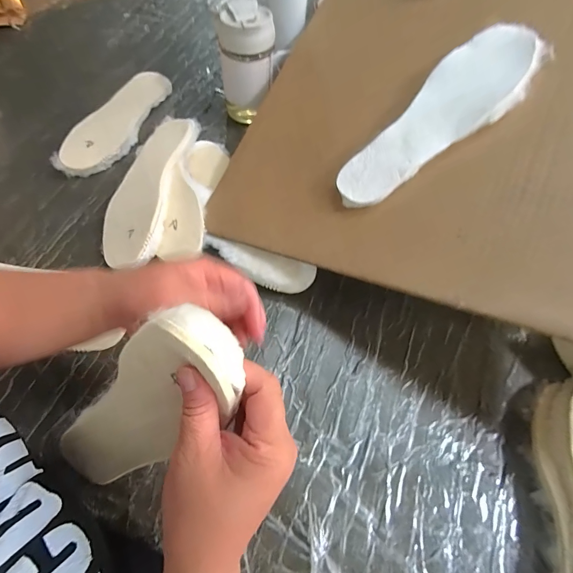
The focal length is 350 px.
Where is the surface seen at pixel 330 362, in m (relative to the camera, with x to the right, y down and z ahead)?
(0.050, 0.089, 0.409)

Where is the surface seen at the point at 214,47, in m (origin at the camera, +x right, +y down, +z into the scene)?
(-0.152, -0.497, 0.704)

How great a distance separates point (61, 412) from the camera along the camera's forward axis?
13.91 inches

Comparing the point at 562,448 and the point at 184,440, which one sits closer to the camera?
the point at 184,440

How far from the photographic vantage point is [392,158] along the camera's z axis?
0.382m

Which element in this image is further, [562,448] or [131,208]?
[131,208]

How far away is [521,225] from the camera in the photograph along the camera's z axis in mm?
335

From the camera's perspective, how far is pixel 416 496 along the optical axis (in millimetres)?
347

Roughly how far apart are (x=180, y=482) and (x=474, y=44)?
0.510 metres

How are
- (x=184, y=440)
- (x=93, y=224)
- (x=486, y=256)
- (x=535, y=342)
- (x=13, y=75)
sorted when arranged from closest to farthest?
(x=184, y=440)
(x=486, y=256)
(x=535, y=342)
(x=93, y=224)
(x=13, y=75)

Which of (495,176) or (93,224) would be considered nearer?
(495,176)

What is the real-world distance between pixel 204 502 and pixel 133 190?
0.401 m

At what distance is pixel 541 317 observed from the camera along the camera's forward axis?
0.301 metres

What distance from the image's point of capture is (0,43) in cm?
65.8

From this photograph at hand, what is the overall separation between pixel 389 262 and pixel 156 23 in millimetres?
779

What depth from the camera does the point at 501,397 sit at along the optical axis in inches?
15.55

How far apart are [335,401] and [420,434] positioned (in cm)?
9.3

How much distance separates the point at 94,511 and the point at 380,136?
1.575 feet

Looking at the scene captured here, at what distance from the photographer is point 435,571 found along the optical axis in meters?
0.319

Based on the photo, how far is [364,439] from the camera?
0.369m

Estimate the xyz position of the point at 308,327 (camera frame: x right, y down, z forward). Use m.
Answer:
(0.026, 0.050, 0.428)

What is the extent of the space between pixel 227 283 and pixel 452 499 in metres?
0.301

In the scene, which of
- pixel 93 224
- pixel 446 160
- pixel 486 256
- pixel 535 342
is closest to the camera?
pixel 486 256
